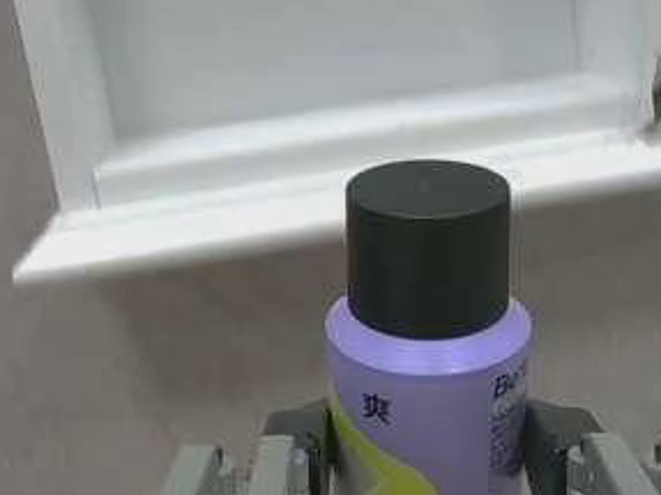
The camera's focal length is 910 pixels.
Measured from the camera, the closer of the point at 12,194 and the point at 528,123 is the point at 528,123.
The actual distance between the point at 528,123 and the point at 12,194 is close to 279 mm.
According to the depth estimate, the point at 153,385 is 538 mm from the camera.
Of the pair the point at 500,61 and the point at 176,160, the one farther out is the point at 500,61.
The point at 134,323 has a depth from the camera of 525 mm.
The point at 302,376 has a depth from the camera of 549 mm.
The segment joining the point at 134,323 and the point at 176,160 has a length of 137 mm.
